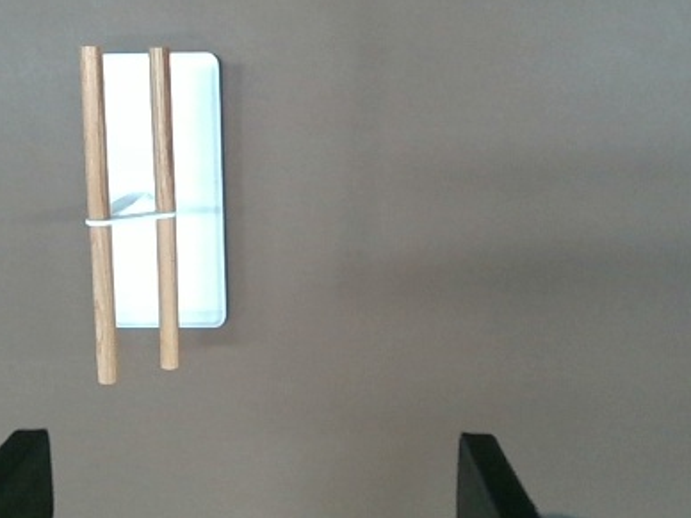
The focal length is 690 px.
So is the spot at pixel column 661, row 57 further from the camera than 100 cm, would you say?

no

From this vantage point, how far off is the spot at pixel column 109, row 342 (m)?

0.495

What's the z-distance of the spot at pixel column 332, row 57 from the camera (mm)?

578

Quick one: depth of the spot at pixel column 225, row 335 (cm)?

62.6

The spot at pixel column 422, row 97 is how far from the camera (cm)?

58.9

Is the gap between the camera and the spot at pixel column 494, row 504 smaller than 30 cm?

yes

